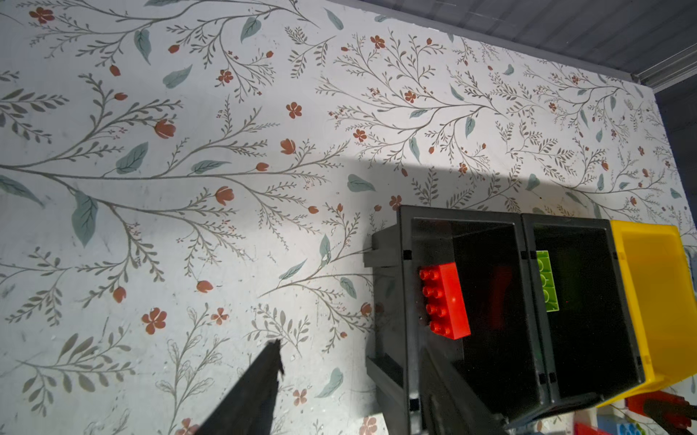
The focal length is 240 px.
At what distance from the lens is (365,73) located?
29.0cm

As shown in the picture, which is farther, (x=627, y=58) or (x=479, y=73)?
(x=627, y=58)

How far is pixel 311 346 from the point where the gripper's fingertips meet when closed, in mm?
138

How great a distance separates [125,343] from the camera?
0.180 m

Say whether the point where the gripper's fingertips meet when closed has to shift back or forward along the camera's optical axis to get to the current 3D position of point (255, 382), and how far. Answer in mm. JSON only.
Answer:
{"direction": "back", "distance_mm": 23}

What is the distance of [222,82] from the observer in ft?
0.780

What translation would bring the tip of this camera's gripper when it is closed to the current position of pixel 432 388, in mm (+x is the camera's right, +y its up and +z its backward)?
(28, -3, 14)

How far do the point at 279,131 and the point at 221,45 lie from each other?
0.099 meters

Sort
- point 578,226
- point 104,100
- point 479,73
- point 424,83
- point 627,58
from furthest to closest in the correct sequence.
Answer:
point 627,58
point 479,73
point 424,83
point 578,226
point 104,100

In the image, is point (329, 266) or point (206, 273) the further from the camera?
point (329, 266)

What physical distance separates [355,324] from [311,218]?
0.342 feet

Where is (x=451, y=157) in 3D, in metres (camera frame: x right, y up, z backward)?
(0.129, 0.069, -0.305)

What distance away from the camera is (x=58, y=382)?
0.166m

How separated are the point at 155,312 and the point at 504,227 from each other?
0.962 feet

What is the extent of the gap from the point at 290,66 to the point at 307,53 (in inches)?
1.07

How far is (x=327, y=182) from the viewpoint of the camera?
251mm

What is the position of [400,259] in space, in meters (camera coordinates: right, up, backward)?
(0.037, -0.028, -0.172)

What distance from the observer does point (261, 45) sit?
25.8 centimetres

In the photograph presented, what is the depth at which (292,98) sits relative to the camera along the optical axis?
256mm

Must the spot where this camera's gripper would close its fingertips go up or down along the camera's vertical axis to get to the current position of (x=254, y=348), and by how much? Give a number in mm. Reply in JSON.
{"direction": "down", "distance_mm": 52}

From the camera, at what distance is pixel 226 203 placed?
218 millimetres

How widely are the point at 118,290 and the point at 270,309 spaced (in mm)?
113

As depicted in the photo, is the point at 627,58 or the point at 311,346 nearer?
the point at 311,346

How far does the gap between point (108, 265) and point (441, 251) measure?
0.298m

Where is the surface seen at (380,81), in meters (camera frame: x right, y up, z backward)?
(0.039, 0.153, -0.295)

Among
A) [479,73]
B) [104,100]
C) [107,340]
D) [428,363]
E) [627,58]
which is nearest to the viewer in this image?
[428,363]

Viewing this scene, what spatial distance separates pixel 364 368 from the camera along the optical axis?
22.6 centimetres
